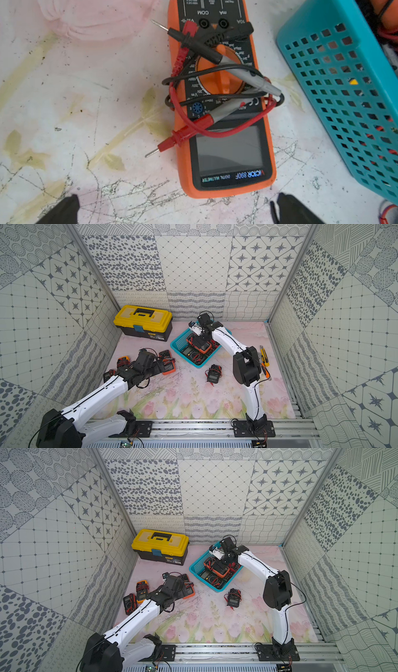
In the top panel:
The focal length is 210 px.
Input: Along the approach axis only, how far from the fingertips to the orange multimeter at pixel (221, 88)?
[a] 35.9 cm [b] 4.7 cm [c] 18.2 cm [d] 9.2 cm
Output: d
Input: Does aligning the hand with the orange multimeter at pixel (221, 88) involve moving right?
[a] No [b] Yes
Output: b
